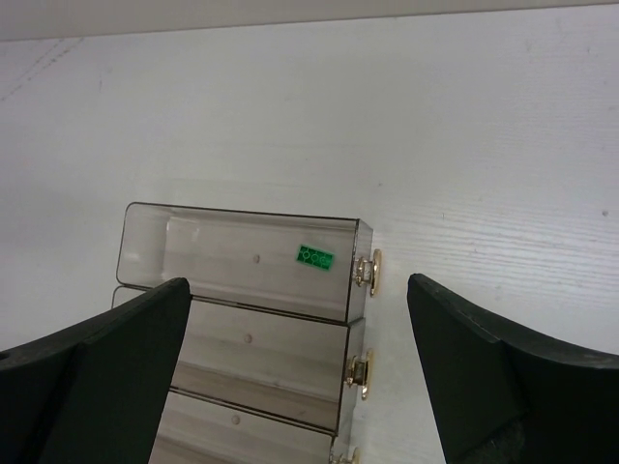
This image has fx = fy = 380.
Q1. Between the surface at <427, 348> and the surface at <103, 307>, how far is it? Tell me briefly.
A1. About 0.414m apart.

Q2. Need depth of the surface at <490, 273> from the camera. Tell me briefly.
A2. 0.310m, roughly.

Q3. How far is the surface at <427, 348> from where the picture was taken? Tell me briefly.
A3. 0.124m.

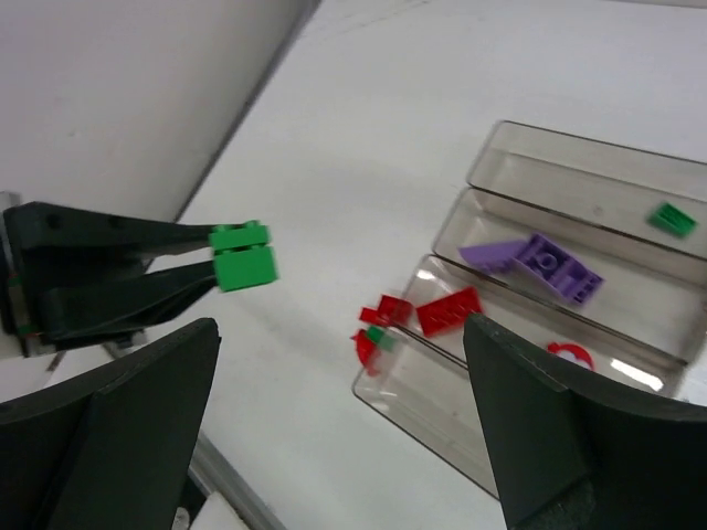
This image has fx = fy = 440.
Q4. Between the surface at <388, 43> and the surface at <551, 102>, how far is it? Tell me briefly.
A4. About 0.264m apart.

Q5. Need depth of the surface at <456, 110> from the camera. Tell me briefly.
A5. 0.540m, roughly.

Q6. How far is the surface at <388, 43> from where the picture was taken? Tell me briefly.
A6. 0.628m.

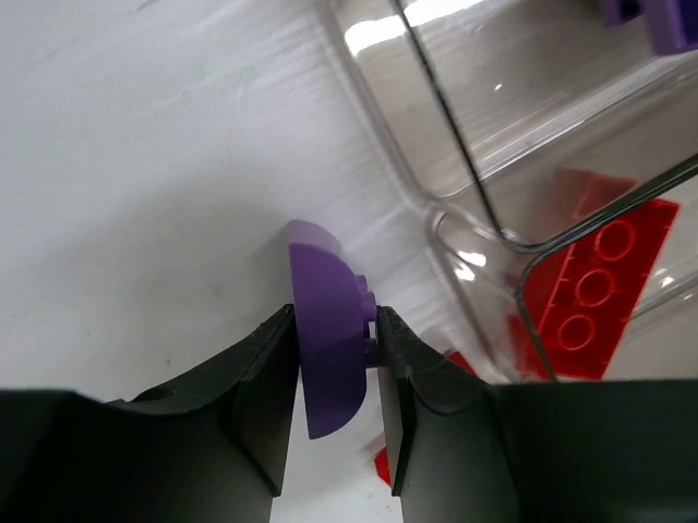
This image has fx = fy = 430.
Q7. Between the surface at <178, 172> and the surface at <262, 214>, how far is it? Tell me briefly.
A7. About 0.029m apart.

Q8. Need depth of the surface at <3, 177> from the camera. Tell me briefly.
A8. 0.129m, roughly.

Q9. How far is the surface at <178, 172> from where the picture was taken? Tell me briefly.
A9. 0.135m.

